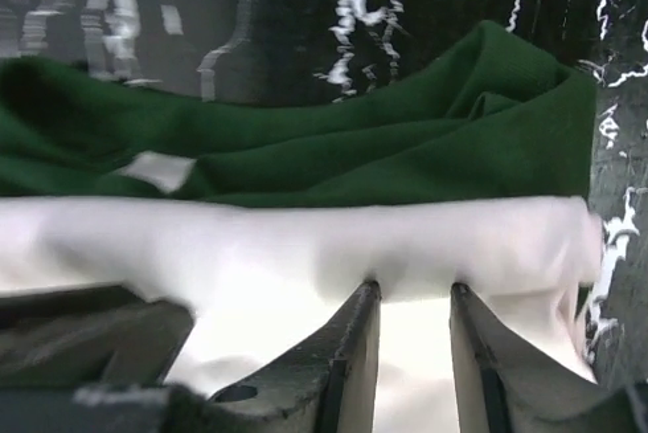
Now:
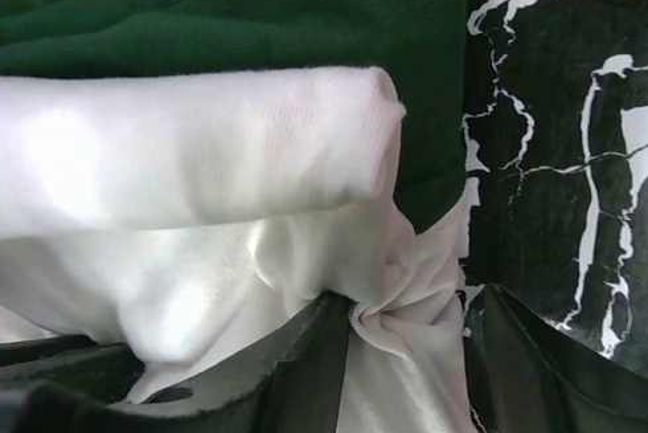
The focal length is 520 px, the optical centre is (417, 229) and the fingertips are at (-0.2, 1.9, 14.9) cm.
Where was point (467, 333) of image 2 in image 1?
[591, 357]
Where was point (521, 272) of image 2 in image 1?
[647, 313]
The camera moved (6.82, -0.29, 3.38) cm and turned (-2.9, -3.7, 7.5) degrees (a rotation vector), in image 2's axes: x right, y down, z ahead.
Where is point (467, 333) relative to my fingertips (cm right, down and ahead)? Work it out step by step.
Match in image 1: (591, 357)
Lens distortion: small
With the camera's turn undone = (591, 357) rotated by (2.9, 3.7, -7.5) degrees = (641, 306)
Shift in x = 641 - 467 = 174 px
Pixels from centre = 641 - 417 = 224 px
Depth = (focal length * move right - pixels from centre * move ahead) / shift = (520 * 6.82 - 224 * 3.38) / 174 = (3546.4 - 757.12) / 174 = 2789.28 / 174 = 16.0 cm
Right of the camera = (x - centre x) * depth / focal length = (467 - 417) * 16.0 / 520 = 1.5 cm
Down from the camera = (y - centre y) * depth / focal length = (333 - 229) * 16.0 / 520 = 3.2 cm
Offset = (right, down, depth) - fingertips = (1.5, 3.2, 16.0) - (-0.2, 1.9, 14.9) = (1.7, 1.3, 1.1) cm
If I closed now, would that point be between the fingertips? maybe
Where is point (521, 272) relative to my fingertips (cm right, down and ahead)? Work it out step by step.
Match in image 1: (647, 313)
Lens distortion: small
With the camera's turn undone = (647, 313) rotated by (2.9, 3.7, -7.5) degrees = (695, 255)
Shift in x = 695 - 521 = 174 px
Pixels from centre = 695 - 417 = 278 px
Depth = (focal length * move right - pixels from centre * move ahead) / shift = (520 * 6.82 - 278 * 3.38) / 174 = (3546.4 - 939.64) / 174 = 2606.76 / 174 = 15.0 cm
Right of the camera = (x - centre x) * depth / focal length = (521 - 417) * 15.0 / 520 = 3.0 cm
Down from the camera = (y - centre y) * depth / focal length = (272 - 229) * 15.0 / 520 = 1.2 cm
Offset = (right, down, depth) - fingertips = (3.0, 1.2, 15.0) - (-0.2, 1.9, 14.9) = (3.2, -0.7, 0.1) cm
If I closed now, would that point be between the fingertips? maybe
